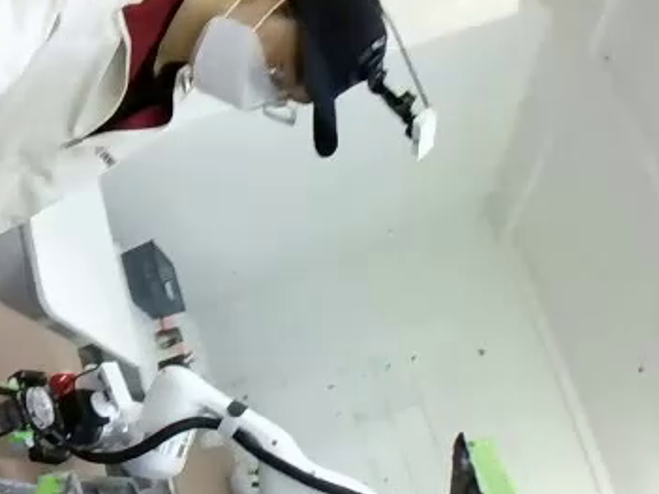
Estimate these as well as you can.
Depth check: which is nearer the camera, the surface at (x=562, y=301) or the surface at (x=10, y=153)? surface at (x=10, y=153)
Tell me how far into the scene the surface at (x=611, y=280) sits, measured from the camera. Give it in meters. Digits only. 2.78
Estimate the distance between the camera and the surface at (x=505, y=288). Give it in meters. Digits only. 3.84
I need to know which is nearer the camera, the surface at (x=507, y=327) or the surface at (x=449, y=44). surface at (x=449, y=44)
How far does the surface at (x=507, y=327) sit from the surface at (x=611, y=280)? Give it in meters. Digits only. 1.07
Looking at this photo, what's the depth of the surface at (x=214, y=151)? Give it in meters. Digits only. 2.82
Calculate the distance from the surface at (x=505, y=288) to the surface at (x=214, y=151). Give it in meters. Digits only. 1.93
